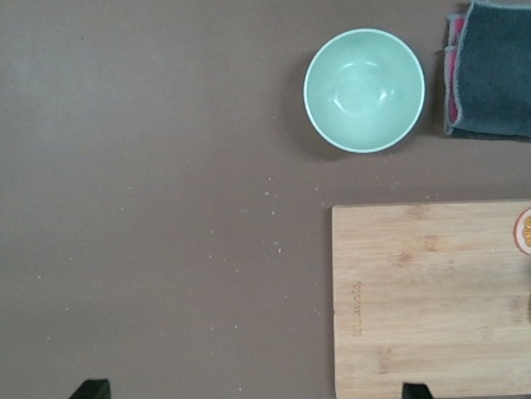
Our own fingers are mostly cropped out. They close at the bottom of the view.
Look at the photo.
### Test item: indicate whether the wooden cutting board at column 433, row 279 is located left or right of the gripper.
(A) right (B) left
A

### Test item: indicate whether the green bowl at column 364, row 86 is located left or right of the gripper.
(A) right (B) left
A

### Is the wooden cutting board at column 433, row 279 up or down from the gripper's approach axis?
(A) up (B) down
B

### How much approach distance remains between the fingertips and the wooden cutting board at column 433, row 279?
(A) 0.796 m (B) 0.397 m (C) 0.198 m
B

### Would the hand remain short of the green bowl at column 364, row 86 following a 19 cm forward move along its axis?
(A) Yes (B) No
A

